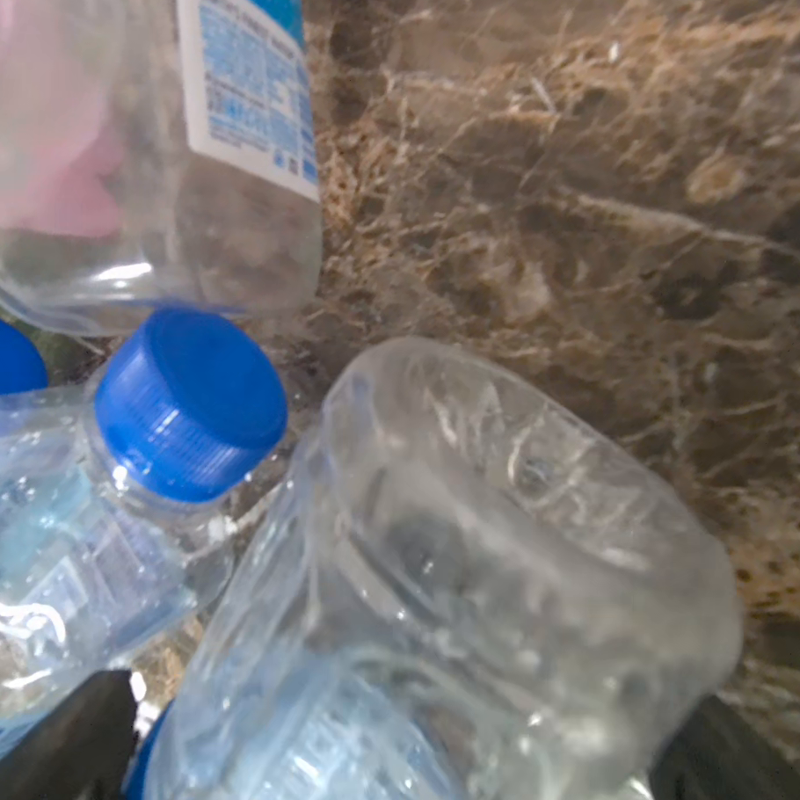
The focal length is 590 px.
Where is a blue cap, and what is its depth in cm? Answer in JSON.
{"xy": [190, 399], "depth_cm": 9.8}
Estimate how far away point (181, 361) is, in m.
0.100
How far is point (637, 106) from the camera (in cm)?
10.4
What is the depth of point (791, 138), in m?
0.095
